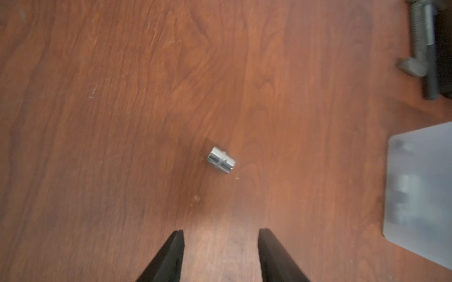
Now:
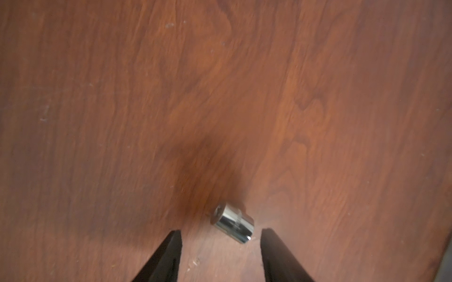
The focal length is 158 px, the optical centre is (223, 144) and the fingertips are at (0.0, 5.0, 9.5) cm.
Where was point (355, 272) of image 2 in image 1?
[320, 207]
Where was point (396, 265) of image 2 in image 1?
[351, 200]
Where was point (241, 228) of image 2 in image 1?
[225, 163]
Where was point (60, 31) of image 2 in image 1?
[105, 46]
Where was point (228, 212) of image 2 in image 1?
[216, 150]
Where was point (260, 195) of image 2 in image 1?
[239, 146]
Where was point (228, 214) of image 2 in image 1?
[216, 152]
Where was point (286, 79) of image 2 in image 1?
[245, 70]
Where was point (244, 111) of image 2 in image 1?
[221, 90]
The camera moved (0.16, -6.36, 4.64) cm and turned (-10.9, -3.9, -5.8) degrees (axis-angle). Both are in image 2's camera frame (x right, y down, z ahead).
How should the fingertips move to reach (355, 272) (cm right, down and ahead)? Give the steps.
In image 1: (320, 207)
Lens distortion: small
Without the rotation = (320, 207) rotated by (10.9, 3.9, 5.8) degrees = (323, 186)
Disparity in y = 186 − 272 = -86 px
Pixels from centre = 186 − 144 = 42 px
Depth = (focal length × move down − pixels from centre × move ahead) ÷ disparity = (158 × (-6.36) − 42 × 4.64) ÷ (-86) = (-1004.88 − 194.88) ÷ (-86) = -1199.76 ÷ (-86) = 14.0 cm
Right of the camera ≈ 11.8 cm
Down from the camera ≈ 10.7 cm
Offset = (right, down, depth) − fingertips = (11.8, 10.7, 14.0) − (0.0, 5.0, 9.5) = (11.8, 5.7, 4.5) cm
If I closed now, would that point be between the fingertips? no
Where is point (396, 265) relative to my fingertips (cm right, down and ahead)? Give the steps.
In image 1: (351, 200)
Lens distortion: small
Without the rotation = (351, 200) rotated by (10.9, 3.9, 5.8) degrees = (357, 183)
Disparity in y = 183 − 265 = -82 px
Pixels from centre = 183 − 144 = 39 px
Depth = (focal length × move down − pixels from centre × move ahead) ÷ disparity = (158 × (-6.36) − 39 × 4.64) ÷ (-82) = (-1004.88 − 180.96) ÷ (-82) = -1185.84 ÷ (-82) = 14.5 cm
Right of the camera ≈ 16.1 cm
Down from the camera ≈ 10.5 cm
Offset = (right, down, depth) − fingertips = (16.1, 10.5, 14.5) − (0.0, 5.0, 9.5) = (16.1, 5.5, 5.0) cm
If I closed now, would that point be between the fingertips? no
